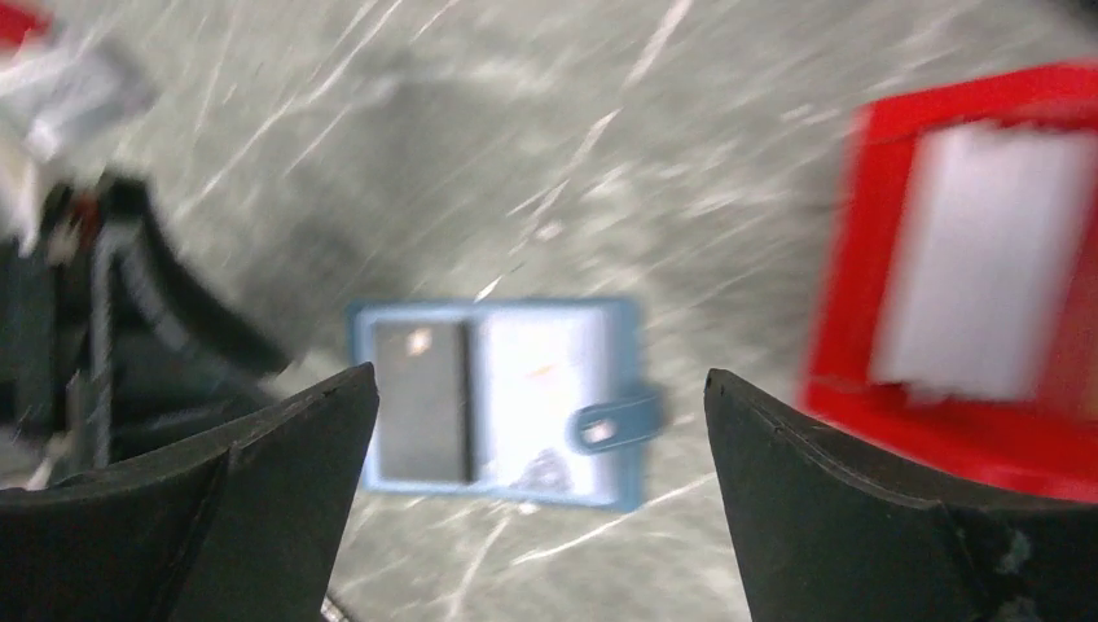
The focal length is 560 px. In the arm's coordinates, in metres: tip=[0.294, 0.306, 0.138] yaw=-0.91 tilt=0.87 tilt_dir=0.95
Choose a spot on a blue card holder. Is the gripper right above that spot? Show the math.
Blue card holder: pixel (582, 472)
Going straight down, the gripper lands at: (633, 335)
Gap right in the picture: about -0.022 m
Gap up in the picture: about -0.065 m
Picture right, in the arm's axes = (cos(yaw), sin(yaw)) = (cos(-0.91), sin(-0.91)) = (0.614, -0.790)
Picture up, in the arm's axes = (-sin(yaw), cos(yaw)) = (0.790, 0.614)
Move = gap right * picture right + gap up * picture up = -0.022 * (0.614, -0.790) + (-0.065) * (0.790, 0.614) = (-0.065, -0.023) m
Goal = tip + move = (0.294, 0.306) + (-0.065, -0.023) = (0.229, 0.283) m
Distance to move = sqrt((-0.065)^2 + (-0.023)^2) = 0.069 m
Lined up (within 0.02 m)? 0.069 >= 0.02, so no
